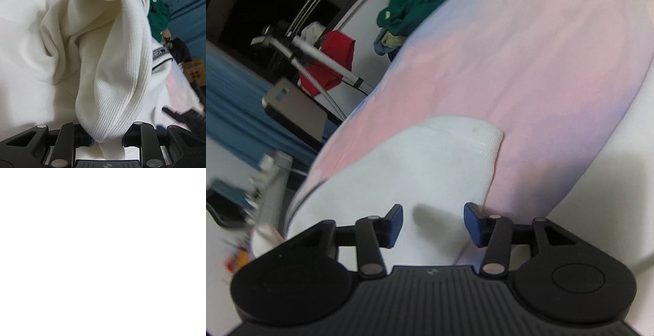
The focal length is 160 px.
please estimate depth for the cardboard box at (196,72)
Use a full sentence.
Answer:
The cardboard box at (196,72) appears at a camera distance of 1.66 m.
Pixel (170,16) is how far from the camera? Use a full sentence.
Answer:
The range from the camera to pixel (170,16) is 1.46 m.
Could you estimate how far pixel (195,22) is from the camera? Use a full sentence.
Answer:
Along the camera's viewing axis, pixel (195,22) is 1.45 m out.
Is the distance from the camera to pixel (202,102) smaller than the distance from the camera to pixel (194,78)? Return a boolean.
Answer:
True
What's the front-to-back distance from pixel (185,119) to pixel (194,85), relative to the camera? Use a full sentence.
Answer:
The distance from the camera to pixel (194,85) exceeds that to pixel (185,119) by 1.02 m.
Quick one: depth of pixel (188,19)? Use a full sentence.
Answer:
The distance between the lens and pixel (188,19) is 1.45 m.
